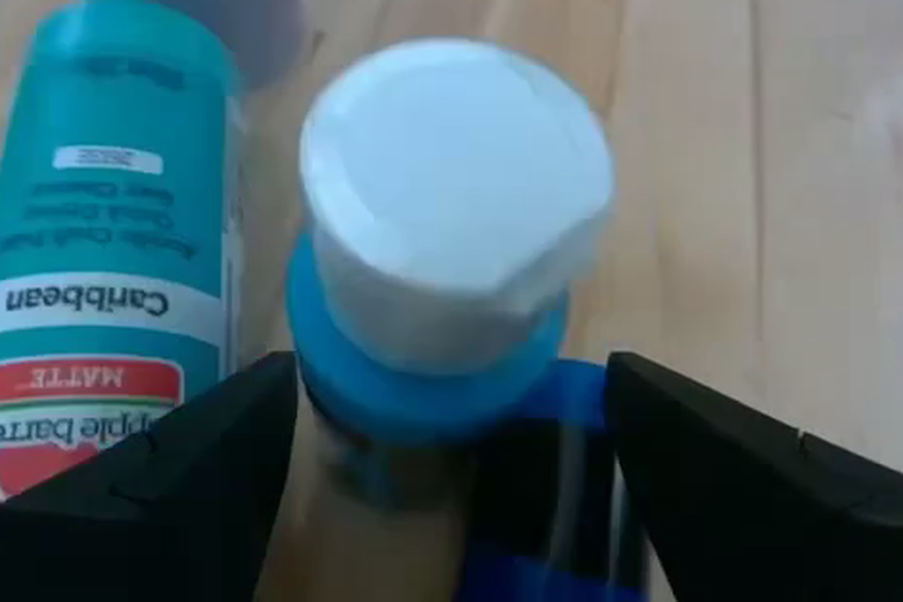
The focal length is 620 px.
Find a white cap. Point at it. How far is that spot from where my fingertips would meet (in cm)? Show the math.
Where the fingertips would meet: pixel (466, 371), depth ≈ 11.0 cm
White cap: pixel (457, 163), depth ≈ 6.7 cm
Ahead = object depth − fingertip depth = 6.7 − 11.0 = -4.3 cm
Right of the fingertips ≈ -0.5 cm
Down from the fingertips ≈ -3.0 cm
Total distance = √(ahead² + right² + down²) = √((-4.3)² + (-0.5)² + (-3.0)²) = 5.3 cm
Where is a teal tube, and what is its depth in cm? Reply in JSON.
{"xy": [104, 296], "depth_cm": 9.9}
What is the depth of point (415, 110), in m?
0.070
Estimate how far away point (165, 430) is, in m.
0.072
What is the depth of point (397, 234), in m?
0.064
